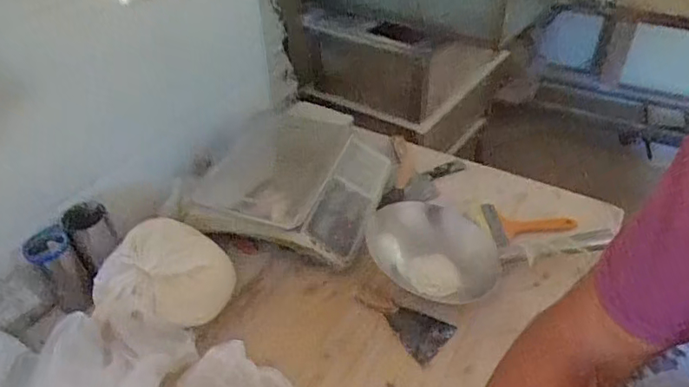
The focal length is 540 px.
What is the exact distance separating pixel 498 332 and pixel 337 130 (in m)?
0.540

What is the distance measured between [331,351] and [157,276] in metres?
0.296

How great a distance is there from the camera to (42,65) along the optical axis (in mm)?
921

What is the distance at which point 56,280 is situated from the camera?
2.882 feet

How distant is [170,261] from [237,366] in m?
0.199

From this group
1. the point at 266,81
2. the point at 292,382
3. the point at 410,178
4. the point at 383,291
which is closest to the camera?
the point at 292,382

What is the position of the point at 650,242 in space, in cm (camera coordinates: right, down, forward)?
(18.9, 3.0, 33.1)

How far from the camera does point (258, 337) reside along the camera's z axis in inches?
32.80

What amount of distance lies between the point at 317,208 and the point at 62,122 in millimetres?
520

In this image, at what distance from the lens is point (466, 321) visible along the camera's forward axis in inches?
34.15

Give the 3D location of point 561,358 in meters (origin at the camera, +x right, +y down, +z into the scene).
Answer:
(0.173, 0.132, 0.429)

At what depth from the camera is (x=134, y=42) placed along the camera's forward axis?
0.945m

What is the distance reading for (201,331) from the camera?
836 millimetres

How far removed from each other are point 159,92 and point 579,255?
0.831 meters

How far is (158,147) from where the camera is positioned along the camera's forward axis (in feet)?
3.639

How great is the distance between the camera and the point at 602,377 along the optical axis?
420 mm

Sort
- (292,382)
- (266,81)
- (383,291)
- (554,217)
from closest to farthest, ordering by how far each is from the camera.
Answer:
(292,382)
(383,291)
(554,217)
(266,81)

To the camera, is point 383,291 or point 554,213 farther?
point 554,213

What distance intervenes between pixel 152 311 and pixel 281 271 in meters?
0.223

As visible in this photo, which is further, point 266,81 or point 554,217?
point 266,81

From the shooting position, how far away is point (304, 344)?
33.35 inches

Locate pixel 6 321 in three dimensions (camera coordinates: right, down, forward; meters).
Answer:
(-0.467, 0.177, 0.739)

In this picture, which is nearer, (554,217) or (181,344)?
(181,344)
